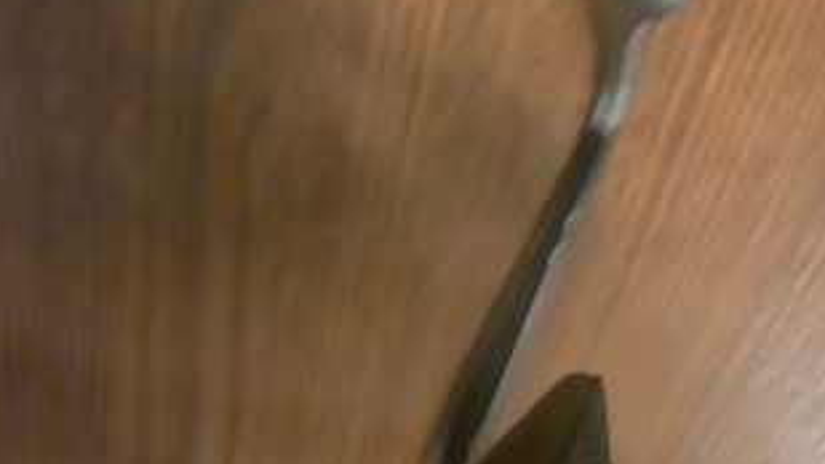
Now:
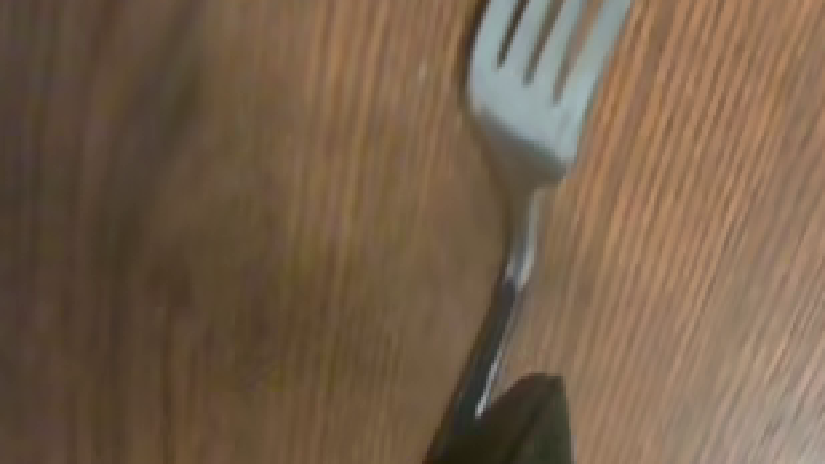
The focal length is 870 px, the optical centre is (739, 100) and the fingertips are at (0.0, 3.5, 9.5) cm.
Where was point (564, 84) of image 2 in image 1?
out of view
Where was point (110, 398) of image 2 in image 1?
[185, 211]
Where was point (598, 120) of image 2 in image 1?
out of view
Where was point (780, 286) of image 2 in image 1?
out of view
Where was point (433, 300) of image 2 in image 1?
[517, 139]
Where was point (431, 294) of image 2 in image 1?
[515, 133]
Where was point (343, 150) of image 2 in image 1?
out of view
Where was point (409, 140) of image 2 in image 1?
out of view
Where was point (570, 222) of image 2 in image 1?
[668, 65]
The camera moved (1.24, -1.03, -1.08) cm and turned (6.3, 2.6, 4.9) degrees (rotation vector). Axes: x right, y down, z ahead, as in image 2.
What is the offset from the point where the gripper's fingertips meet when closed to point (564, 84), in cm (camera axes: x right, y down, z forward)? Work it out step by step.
Match in image 1: out of view, so can't triangulate
Depth ≈ 15.1 cm
Right of the camera = (x − centre x) × depth ÷ focal length = (564 − 739) × 15.1 ÷ 870 = -3.0 cm
Down from the camera = (y − centre y) × depth ÷ focal length = (84 − 100) × 15.1 ÷ 870 = -0.3 cm
Offset = (right, down, depth) − fingertips = (-3.0, -0.3, 15.1) − (0.0, 3.5, 9.5) = (-3.0, -3.8, 5.6) cm
If I closed now, would that point be between the fingertips? no
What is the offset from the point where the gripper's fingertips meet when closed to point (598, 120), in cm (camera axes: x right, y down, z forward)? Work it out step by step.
Match in image 1: out of view, so can't triangulate
Depth ≈ 15.4 cm
Right of the camera = (x − centre x) × depth ÷ focal length = (598 − 739) × 15.4 ÷ 870 = -2.5 cm
Down from the camera = (y − centre y) × depth ÷ focal length = (120 − 100) × 15.4 ÷ 870 = 0.4 cm
Offset = (right, down, depth) − fingertips = (-2.5, 0.4, 15.4) − (0.0, 3.5, 9.5) = (-2.5, -3.1, 5.9) cm
If I closed now, would that point be between the fingertips? no
